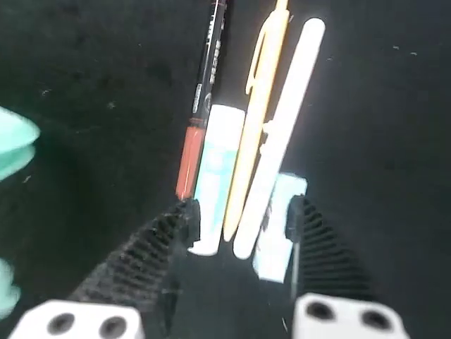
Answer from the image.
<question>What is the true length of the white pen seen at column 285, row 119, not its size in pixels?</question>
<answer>15.4 cm.</answer>
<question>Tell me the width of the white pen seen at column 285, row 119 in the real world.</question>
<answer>1.3 cm.</answer>
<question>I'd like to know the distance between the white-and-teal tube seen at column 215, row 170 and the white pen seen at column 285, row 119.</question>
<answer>5.1 cm.</answer>
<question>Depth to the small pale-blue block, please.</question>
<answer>19.2 cm.</answer>
